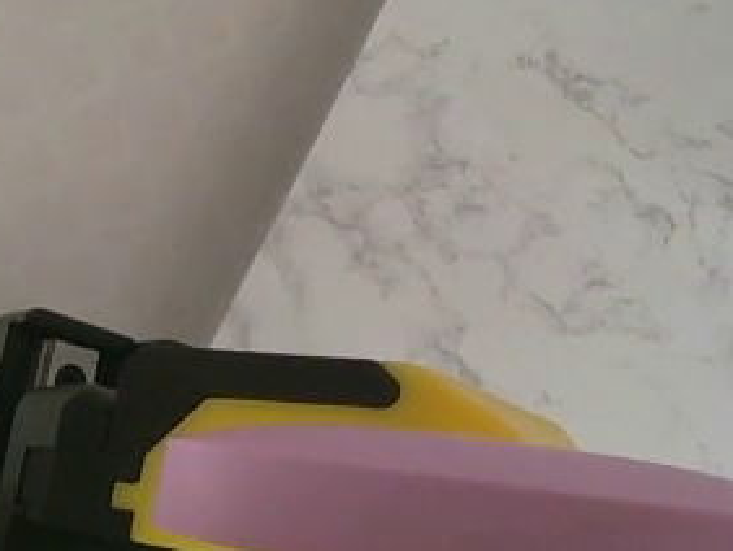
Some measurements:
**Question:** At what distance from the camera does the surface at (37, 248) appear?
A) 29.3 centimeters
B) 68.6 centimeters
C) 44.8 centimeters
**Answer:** B)

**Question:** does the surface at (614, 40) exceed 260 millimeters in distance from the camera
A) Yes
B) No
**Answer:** A)

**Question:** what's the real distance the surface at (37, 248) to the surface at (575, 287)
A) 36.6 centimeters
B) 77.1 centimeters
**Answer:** A)

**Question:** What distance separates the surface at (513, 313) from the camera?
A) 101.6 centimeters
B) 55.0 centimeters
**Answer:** B)

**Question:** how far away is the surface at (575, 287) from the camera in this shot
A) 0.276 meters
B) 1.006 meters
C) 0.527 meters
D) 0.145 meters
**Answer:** C)

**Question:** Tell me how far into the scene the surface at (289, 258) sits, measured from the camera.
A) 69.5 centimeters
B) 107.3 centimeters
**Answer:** A)

